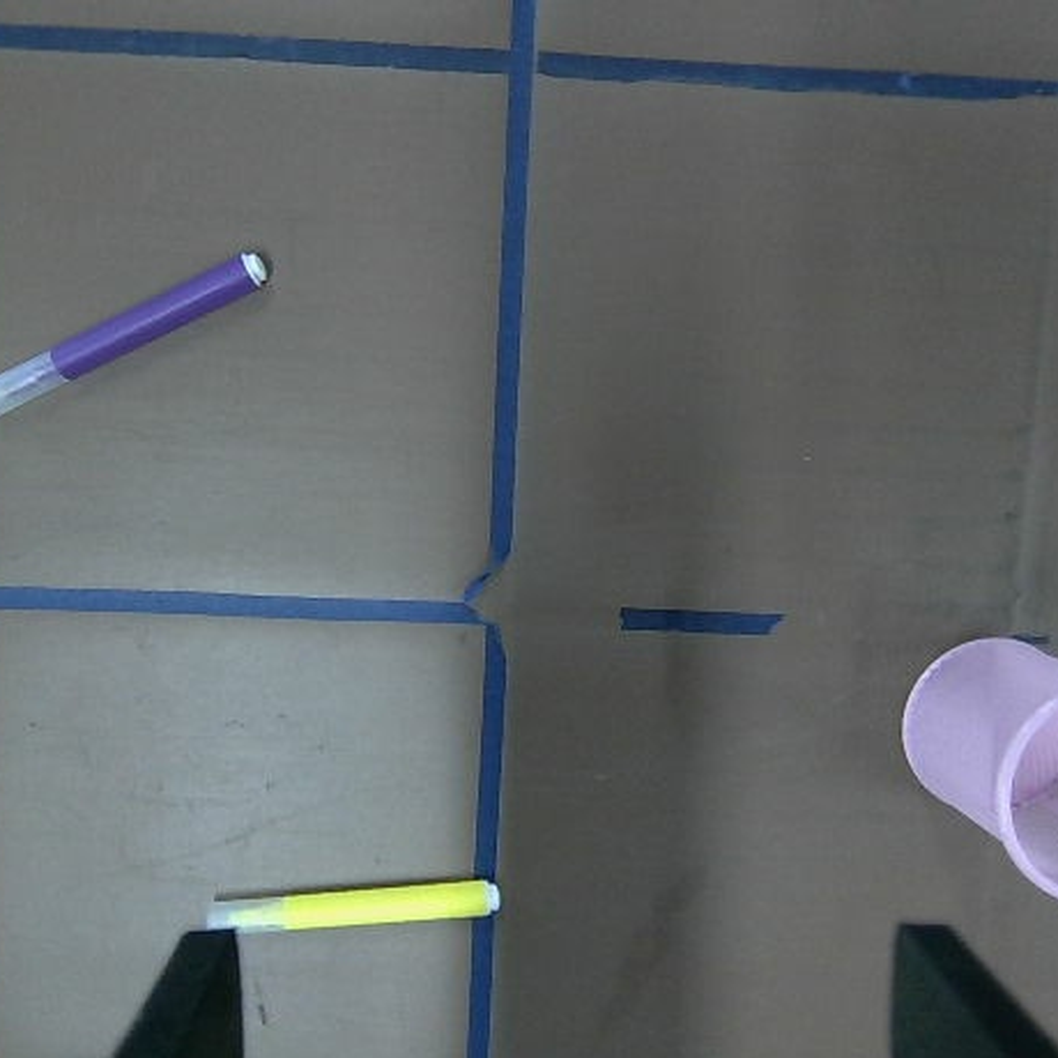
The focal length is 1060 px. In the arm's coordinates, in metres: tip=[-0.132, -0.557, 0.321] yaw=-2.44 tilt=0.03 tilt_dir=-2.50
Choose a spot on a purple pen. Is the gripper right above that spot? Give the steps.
Purple pen: pixel (235, 277)
Where the gripper would land: (498, 608)
Offset right in the image ~ -0.111 m
Offset up in the image ~ 0.145 m
Image right, in the arm's axes = (cos(yaw), sin(yaw)) = (cos(-2.44), sin(-2.44)) = (-0.764, -0.645)
Image up, in the arm's axes = (-sin(yaw), cos(yaw)) = (0.645, -0.764)
Move = offset right * image right + offset up * image up = -0.111 * (-0.764, -0.645) + 0.145 * (0.645, -0.764) = (0.178, -0.039) m
New position = tip + move = (-0.132, -0.557) + (0.178, -0.039) = (0.046, -0.596) m
Distance to move = sqrt(0.178**2 + (-0.039)**2) = 0.182 m
Lined up (within 0.02 m)? 0.182 >= 0.02, so no
